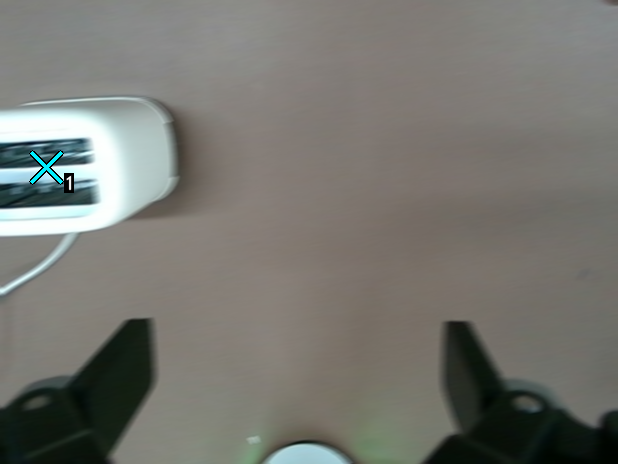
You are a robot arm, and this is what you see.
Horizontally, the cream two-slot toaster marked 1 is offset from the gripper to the left.
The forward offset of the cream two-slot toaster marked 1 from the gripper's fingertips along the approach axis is 34.8 centimeters.
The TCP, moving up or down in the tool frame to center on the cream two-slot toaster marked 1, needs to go 2.8 centimeters up.
